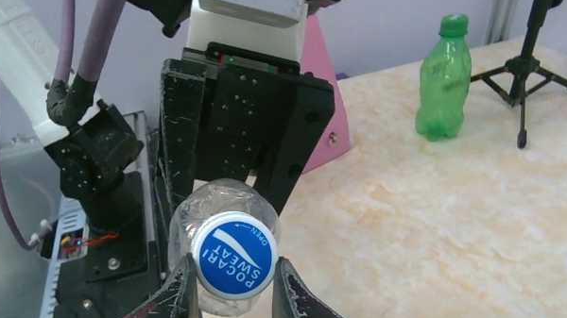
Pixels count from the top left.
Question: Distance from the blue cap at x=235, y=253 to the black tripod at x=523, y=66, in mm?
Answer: 601

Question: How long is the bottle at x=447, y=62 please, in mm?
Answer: 159

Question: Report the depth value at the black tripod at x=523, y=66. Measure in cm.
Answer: 55.6

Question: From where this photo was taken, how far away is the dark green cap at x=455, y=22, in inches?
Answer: 18.8

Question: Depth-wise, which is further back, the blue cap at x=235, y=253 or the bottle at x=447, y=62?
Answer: bottle

